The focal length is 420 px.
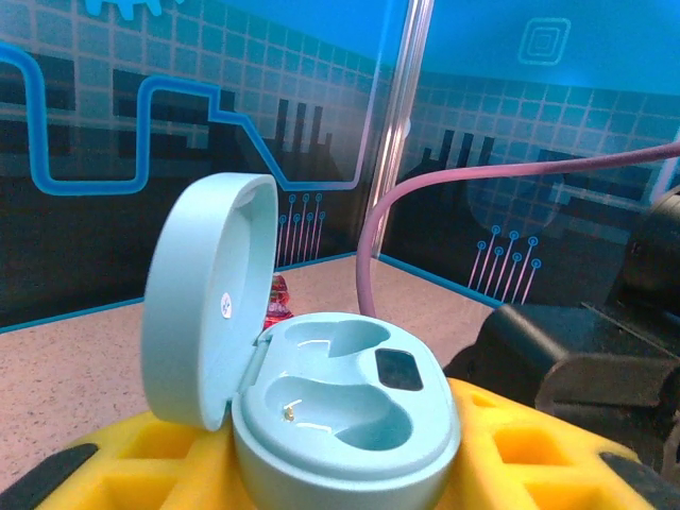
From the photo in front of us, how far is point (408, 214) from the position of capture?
3.098 ft

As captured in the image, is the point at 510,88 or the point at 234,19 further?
the point at 510,88

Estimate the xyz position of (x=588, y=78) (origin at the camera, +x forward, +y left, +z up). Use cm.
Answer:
(69.1, -41.9, 29.8)

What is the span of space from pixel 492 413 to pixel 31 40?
1.793 ft

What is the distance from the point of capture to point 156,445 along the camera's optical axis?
0.068 meters

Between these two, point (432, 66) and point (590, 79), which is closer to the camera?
point (590, 79)

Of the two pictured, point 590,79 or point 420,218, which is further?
point 420,218

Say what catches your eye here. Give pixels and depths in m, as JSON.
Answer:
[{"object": "open blue case", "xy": [341, 408], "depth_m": 0.074}]

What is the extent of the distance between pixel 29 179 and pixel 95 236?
9.9 centimetres

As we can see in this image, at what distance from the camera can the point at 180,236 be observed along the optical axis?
0.053m

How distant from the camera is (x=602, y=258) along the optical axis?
28.05 inches

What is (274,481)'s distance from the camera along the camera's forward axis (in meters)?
0.057

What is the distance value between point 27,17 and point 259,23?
0.297 m

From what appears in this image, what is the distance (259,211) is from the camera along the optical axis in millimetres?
95

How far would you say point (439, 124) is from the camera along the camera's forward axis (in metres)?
0.866

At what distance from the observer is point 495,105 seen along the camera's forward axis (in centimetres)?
79.1

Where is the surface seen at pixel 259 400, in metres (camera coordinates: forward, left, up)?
(0.067, 0.013, -0.024)

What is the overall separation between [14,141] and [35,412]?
0.280m
